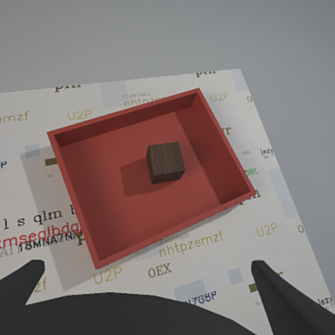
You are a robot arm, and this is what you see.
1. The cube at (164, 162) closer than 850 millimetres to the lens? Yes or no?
Yes.
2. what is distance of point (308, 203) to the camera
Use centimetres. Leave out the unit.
129.6
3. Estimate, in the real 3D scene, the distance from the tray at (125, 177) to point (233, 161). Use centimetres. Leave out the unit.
15.4
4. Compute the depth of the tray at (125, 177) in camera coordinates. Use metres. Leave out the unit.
0.377
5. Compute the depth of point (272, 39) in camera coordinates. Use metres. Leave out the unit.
1.650
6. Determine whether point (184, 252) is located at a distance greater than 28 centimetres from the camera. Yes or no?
Yes.
